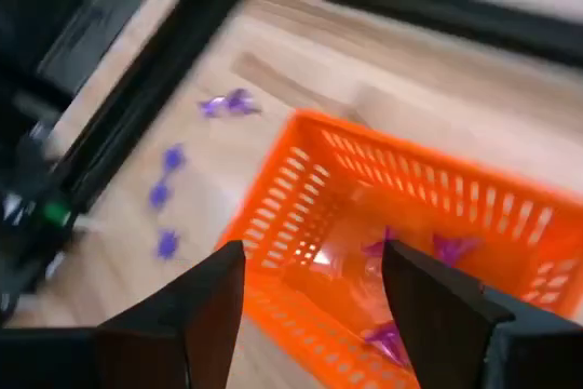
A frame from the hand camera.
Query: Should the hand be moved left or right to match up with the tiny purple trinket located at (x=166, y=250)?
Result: Left, as far as I can tell.
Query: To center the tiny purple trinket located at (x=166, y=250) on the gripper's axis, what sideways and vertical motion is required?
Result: Move the gripper 112 mm left and 94 mm down.
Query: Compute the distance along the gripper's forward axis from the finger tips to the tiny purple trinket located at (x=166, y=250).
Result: 167 mm ahead.
